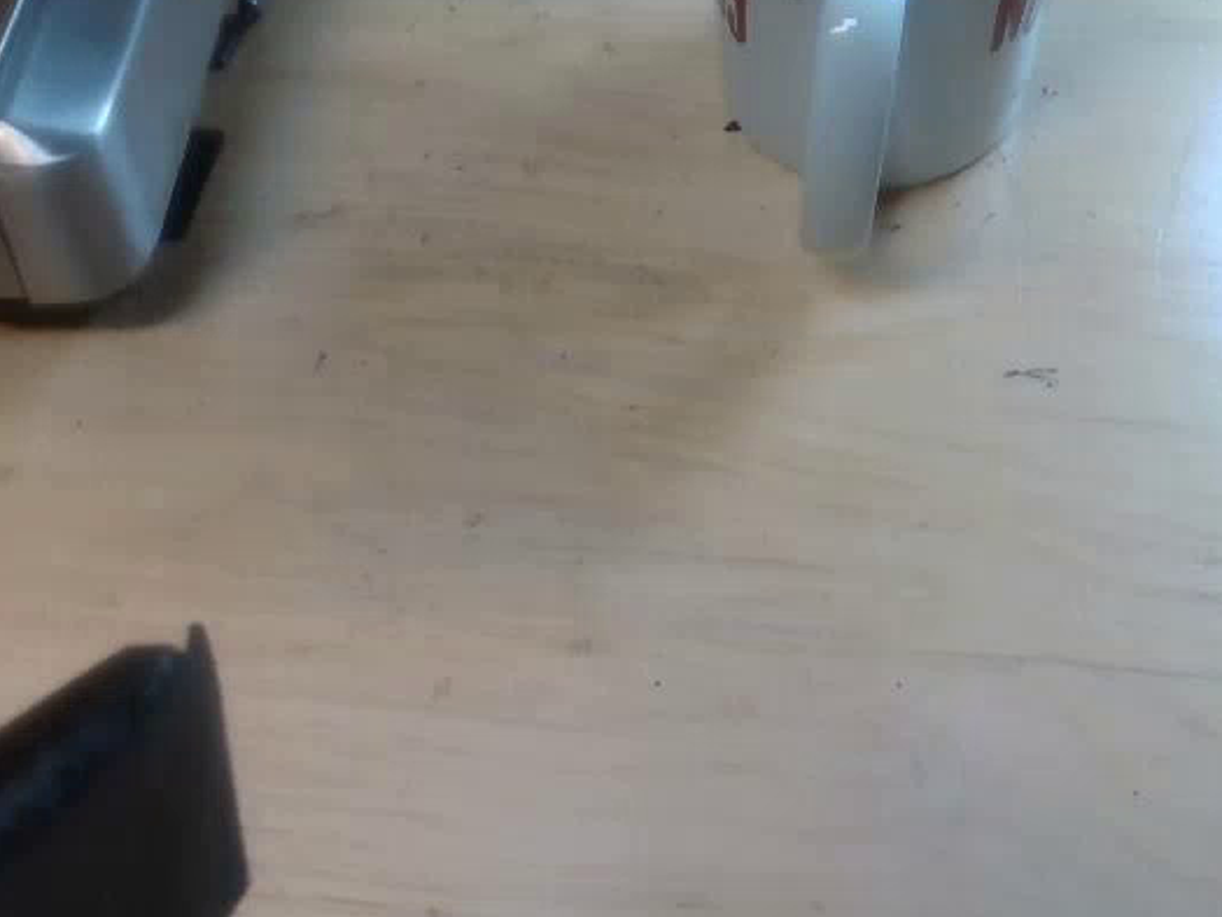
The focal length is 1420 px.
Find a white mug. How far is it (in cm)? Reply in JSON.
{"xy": [913, 19], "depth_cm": 30.9}
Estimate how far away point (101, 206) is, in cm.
31.2
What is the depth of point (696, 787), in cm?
28.2
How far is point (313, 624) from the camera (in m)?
0.302
